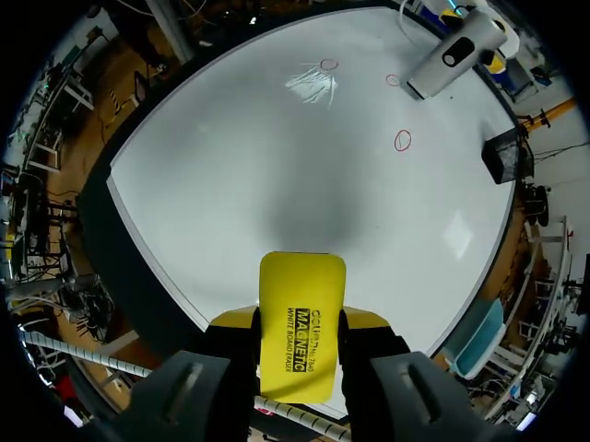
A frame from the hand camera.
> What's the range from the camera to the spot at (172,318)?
192 mm
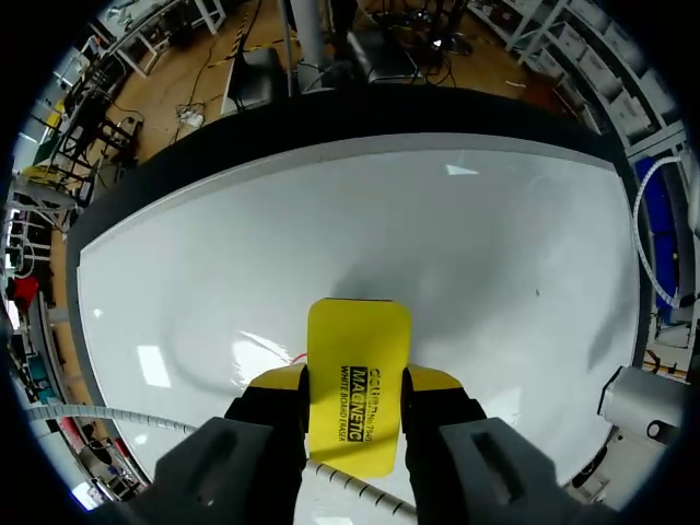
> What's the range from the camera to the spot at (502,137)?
153 mm
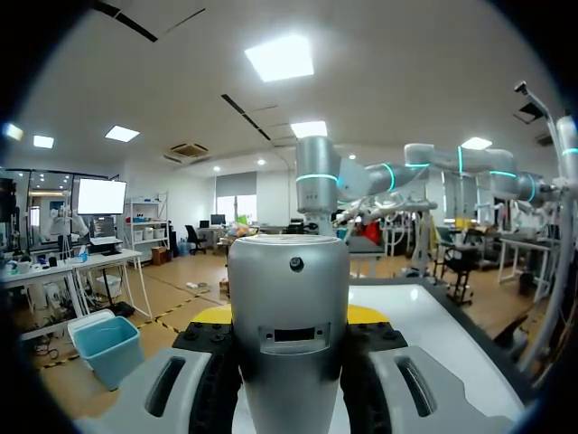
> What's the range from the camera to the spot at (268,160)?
4615 mm
